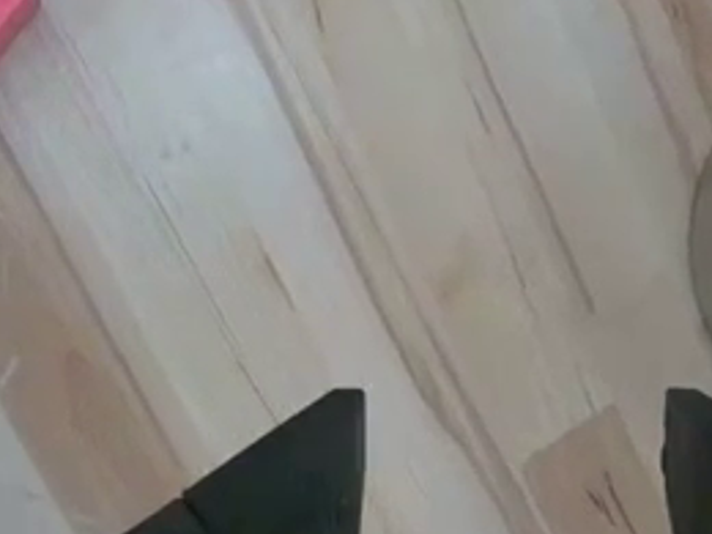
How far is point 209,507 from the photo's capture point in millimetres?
74

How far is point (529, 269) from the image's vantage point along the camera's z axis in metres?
0.31

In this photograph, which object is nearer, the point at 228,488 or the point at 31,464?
the point at 228,488

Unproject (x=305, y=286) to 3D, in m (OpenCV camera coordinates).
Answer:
(-0.015, 0.006, 0.284)

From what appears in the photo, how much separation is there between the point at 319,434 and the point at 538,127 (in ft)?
0.78

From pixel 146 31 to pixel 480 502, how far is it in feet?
0.61

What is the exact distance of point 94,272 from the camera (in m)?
0.27

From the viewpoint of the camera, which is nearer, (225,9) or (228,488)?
(228,488)

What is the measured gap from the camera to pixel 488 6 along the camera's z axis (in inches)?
11.97

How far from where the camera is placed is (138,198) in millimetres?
270

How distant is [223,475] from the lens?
8.1cm

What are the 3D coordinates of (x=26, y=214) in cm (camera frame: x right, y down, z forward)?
(-9.3, -1.5, 26.2)

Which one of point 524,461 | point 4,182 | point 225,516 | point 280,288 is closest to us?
point 225,516

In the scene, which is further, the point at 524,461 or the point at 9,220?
the point at 524,461

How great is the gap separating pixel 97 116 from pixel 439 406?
141 millimetres

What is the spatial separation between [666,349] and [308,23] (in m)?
0.17

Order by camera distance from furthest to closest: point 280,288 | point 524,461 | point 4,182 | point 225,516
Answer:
point 524,461, point 280,288, point 4,182, point 225,516

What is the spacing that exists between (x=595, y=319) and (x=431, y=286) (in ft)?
0.21

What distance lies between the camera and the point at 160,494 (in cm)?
27.1

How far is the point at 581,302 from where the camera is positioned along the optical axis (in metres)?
0.31

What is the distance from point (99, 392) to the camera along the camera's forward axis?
26.6 centimetres

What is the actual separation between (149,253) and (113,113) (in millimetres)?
42

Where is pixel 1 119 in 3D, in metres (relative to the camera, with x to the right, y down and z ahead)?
(-0.100, -0.042, 0.260)
